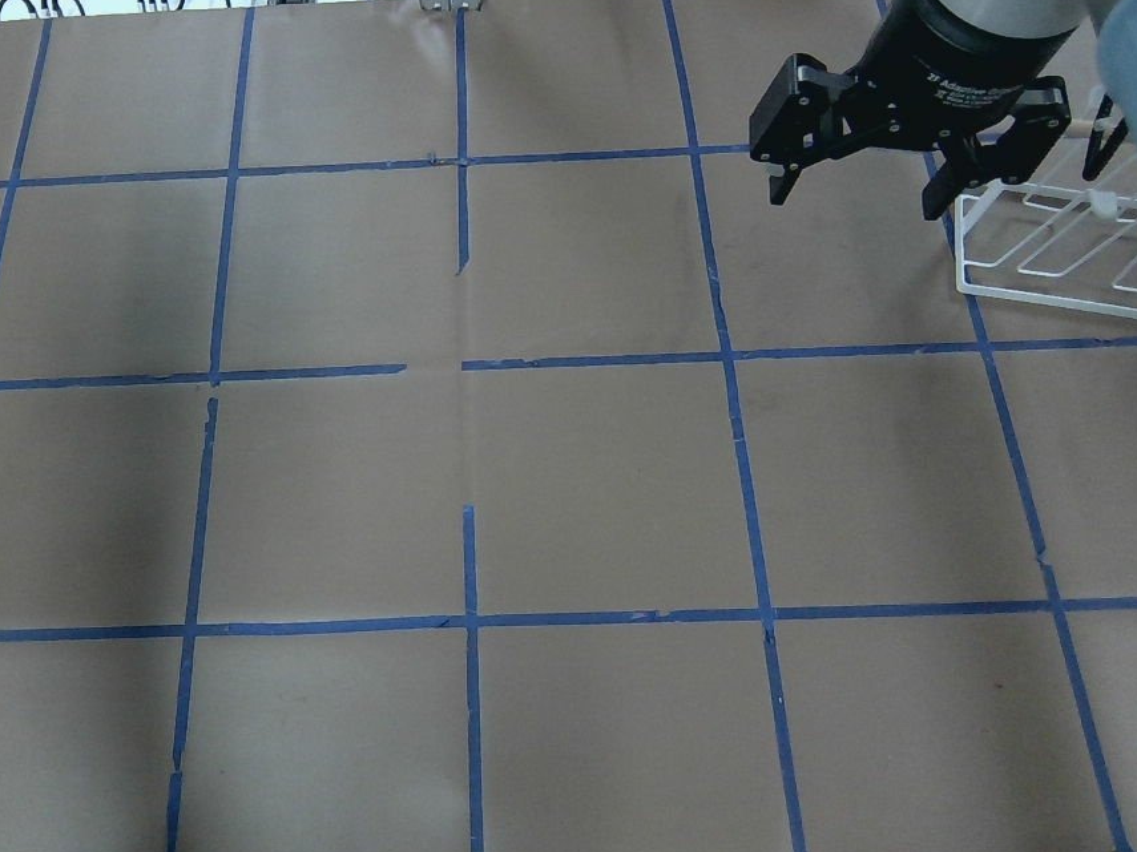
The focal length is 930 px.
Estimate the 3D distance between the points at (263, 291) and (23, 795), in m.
0.49
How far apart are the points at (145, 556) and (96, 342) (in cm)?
22.8
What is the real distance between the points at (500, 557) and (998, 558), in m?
0.42
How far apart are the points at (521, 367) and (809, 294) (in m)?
0.29
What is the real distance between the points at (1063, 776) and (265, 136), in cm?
92.9
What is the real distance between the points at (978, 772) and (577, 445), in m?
0.40
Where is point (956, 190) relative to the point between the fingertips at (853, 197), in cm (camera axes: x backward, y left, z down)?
3.7, -4.3, 0.3
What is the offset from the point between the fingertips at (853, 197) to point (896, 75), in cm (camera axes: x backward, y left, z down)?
12.8, 3.5, -3.2
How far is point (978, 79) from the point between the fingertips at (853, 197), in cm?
15.3
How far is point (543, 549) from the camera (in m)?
0.81
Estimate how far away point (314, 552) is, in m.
0.82
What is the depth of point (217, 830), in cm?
72.7
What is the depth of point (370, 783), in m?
0.74
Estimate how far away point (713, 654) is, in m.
0.77
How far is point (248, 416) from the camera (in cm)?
87.4
